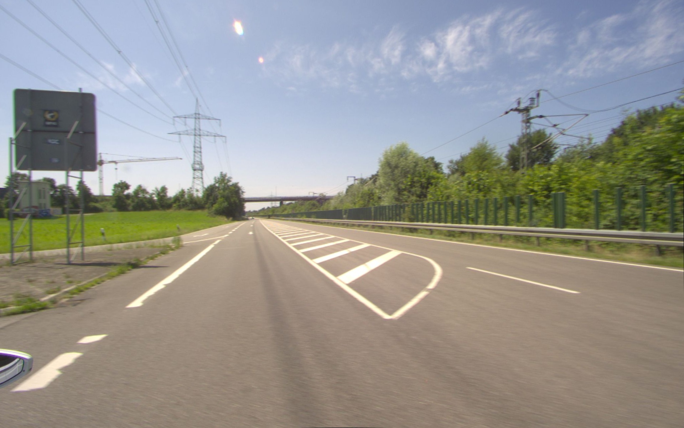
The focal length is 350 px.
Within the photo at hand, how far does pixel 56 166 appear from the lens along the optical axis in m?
11.6

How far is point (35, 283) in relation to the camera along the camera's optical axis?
7.67 meters

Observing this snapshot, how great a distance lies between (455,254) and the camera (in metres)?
12.0

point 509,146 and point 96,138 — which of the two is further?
point 509,146

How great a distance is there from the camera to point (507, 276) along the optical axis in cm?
764

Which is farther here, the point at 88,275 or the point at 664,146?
the point at 664,146

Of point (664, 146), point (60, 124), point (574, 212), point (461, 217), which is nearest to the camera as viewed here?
point (664, 146)

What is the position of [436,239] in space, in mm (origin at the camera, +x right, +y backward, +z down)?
(4819, -17940, 946)

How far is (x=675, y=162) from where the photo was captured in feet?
34.8

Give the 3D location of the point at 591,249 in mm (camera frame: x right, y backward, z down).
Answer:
(7890, -11056, 883)

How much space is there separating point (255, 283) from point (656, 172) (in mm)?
13263

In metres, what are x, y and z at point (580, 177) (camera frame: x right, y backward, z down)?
(9.89, -14.53, -1.71)

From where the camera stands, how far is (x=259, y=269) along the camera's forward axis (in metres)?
9.96

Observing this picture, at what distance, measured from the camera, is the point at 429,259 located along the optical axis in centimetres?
1070

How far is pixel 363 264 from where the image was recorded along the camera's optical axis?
10125 millimetres

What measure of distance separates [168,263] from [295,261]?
423 cm

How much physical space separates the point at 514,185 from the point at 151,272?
16779mm

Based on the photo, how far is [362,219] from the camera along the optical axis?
33215 millimetres

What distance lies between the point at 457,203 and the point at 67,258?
63.6 ft

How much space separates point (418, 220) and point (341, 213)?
1867 cm

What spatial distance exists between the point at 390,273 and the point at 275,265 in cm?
374

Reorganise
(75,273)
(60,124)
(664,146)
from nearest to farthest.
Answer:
(75,273)
(664,146)
(60,124)

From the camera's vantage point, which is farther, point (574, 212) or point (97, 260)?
point (574, 212)
